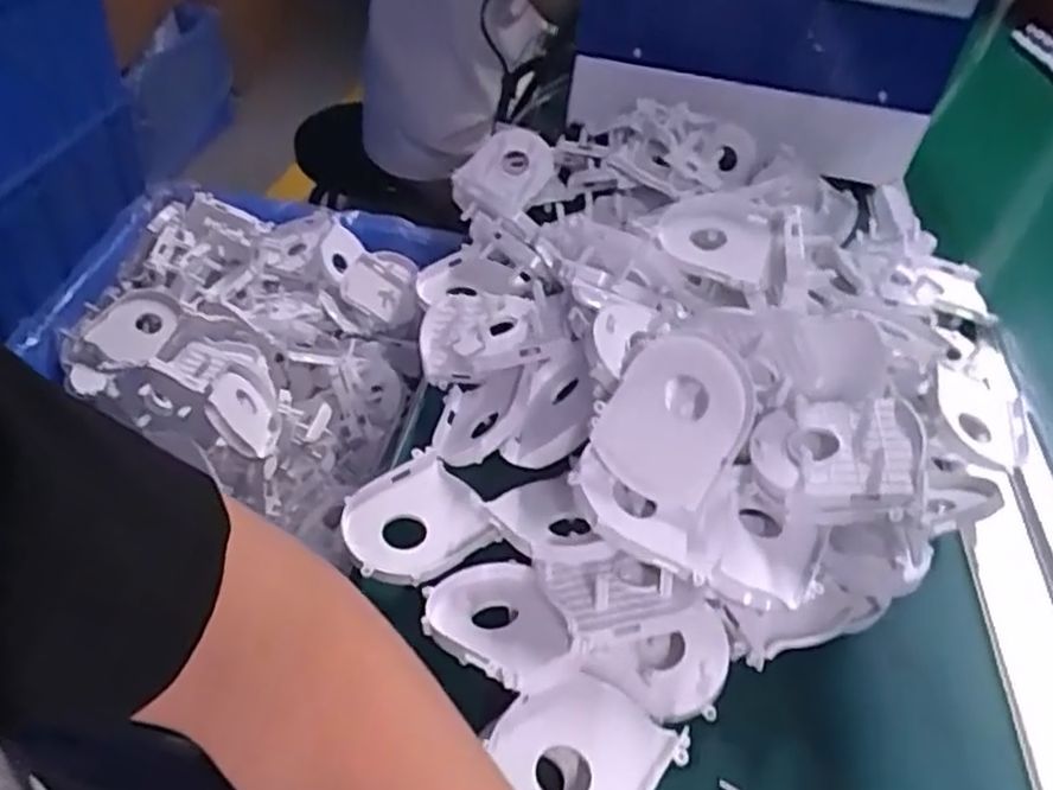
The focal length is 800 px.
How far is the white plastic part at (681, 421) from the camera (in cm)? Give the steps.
Edge pixels: (726, 349), (632, 490)
True size ~ 8.1 cm
Apparent size = sqrt((726 - 632)**2 + (490 - 349)**2) = 169 px
Distance = focal length * true size / apparent size = 800 * 8.1 / 169 = 38.3 cm
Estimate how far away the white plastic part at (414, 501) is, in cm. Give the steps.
Edge pixels: (357, 566), (477, 494)
True size ~ 7.5 cm
Apparent size = sqrt((477 - 357)**2 + (566 - 494)**2) = 140 px
Distance = focal length * true size / apparent size = 800 * 7.5 / 140 = 42.9 cm
